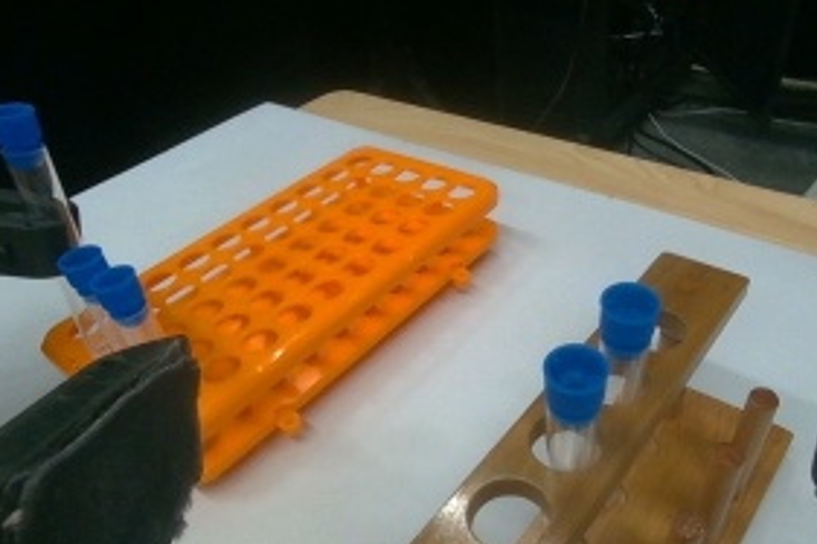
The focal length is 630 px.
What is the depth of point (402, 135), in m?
0.607
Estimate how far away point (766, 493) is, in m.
0.251
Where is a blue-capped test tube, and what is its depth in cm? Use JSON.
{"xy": [577, 368], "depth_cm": 16.4}
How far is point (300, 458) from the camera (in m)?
0.305
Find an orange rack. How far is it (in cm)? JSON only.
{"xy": [286, 292], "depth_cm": 32.6}
